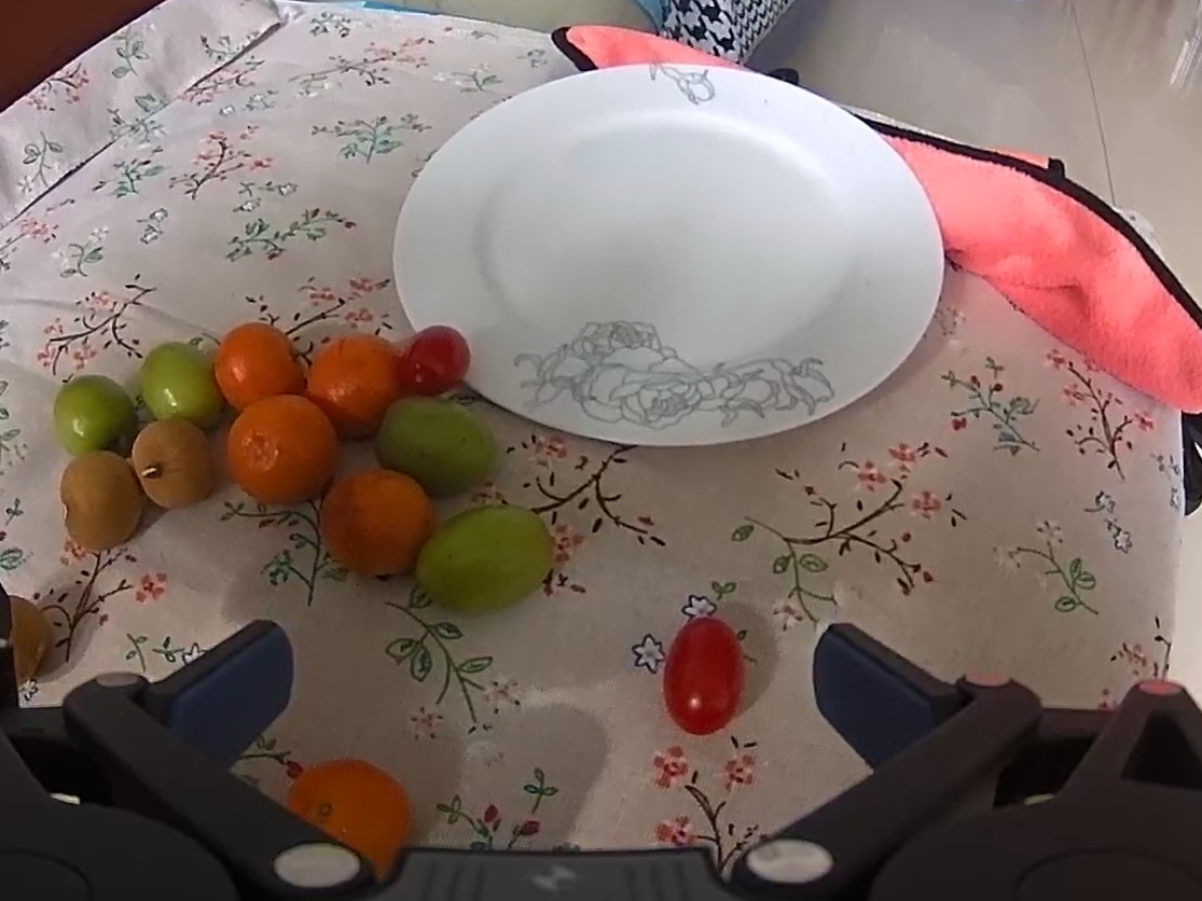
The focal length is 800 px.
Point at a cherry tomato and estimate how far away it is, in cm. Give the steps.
Position in the image: (433, 360)
Opposite edges: (399, 361), (469, 361)
Size in pixels = 469 - 399 = 70 px
Real size ≈ 2.2 cm
Depth = focal length * real size / size in pixels = 800 * 2.2 / 70 = 25.1 cm
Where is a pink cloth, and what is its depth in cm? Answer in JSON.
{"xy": [1079, 254], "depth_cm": 26.2}
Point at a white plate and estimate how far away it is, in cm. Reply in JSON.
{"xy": [671, 254], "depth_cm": 29.7}
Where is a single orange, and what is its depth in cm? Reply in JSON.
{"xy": [349, 809], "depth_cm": 16.9}
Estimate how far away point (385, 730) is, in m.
0.202
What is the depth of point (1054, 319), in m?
0.280
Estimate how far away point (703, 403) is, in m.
0.248
